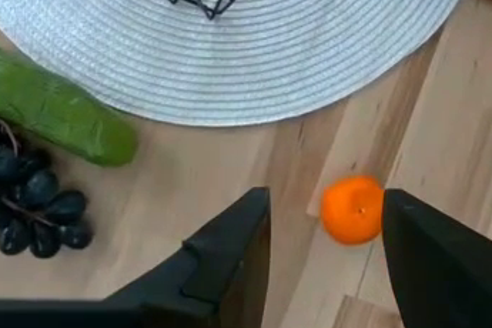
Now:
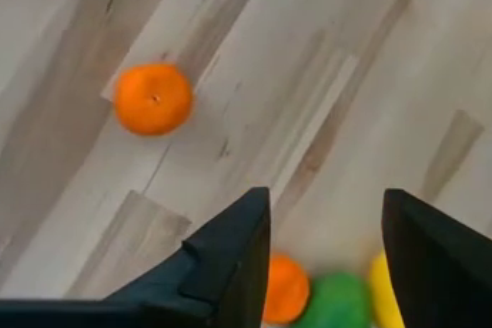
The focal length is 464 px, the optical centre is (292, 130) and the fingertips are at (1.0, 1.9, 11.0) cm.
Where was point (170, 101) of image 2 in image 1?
[373, 211]
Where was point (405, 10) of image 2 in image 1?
out of view
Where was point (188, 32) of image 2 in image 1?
[370, 140]
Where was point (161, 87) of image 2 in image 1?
[364, 200]
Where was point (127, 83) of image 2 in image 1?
[332, 201]
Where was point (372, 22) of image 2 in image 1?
out of view
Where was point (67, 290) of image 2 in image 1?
out of view
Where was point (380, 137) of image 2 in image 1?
out of view
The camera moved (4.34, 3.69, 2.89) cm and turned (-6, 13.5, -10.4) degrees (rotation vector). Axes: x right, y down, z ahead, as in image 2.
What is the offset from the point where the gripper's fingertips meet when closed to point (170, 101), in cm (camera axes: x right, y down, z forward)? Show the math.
Same point in image 1: (373, 211)
Lens distortion: small
Corrected for the turn = (373, 211) rotated by (6, -13.5, 10.4) degrees = (252, 164)
Shift in x = 252 - 170 = 82 px
Pixels from centre = 252 - 292 = -40 px
Depth = (focal length × move right - pixels from centre × move ahead) / shift = (464 × 4.34 - (-40) × 2.89) / 82 = (2013.76 - (-115.6)) / 82 = 2129.36 / 82 = 26.0 cm
Right of the camera = (x - centre x) × depth / focal length = (170 - 292) × 26.0 / 464 = -6.8 cm
Down from the camera = (y - centre y) × depth / focal length = (101 - 130) × 26.0 / 464 = -1.6 cm
Offset = (right, down, depth) - fingertips = (-6.8, -1.6, 26.0) - (1.0, 1.9, 11.0) = (-7.8, -3.5, 15.0) cm
Between the fingers? no
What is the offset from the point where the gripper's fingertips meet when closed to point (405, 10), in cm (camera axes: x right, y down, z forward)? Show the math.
Same point in image 1: out of view, so can't triangulate
Depth ≈ 33.2 cm
Right of the camera = (x - centre x) × depth / focal length = (405 - 292) × 33.2 / 464 = 8.1 cm
Down from the camera = (y - centre y) × depth / focal length = (10 - 130) × 33.2 / 464 = -8.6 cm
Offset = (right, down, depth) - fingertips = (8.1, -8.6, 33.2) - (1.0, 1.9, 11.0) = (7.1, -10.5, 22.2) cm
Between the fingers? no
